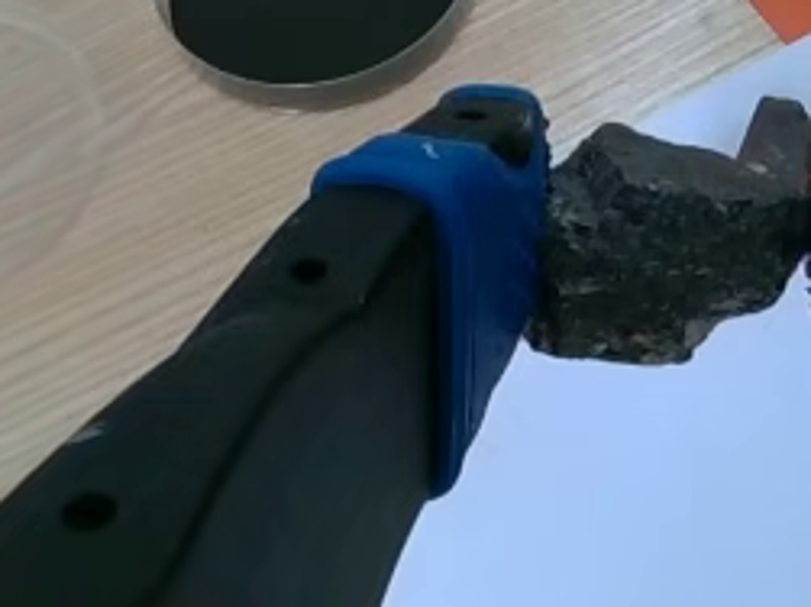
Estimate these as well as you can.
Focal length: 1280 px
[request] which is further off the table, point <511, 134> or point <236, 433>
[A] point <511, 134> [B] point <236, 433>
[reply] [B] point <236, 433>
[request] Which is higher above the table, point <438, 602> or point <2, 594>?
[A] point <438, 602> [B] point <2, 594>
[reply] [B] point <2, 594>
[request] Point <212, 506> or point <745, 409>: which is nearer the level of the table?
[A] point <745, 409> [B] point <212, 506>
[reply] [A] point <745, 409>
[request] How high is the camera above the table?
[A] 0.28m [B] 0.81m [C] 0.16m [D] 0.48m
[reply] [A] 0.28m
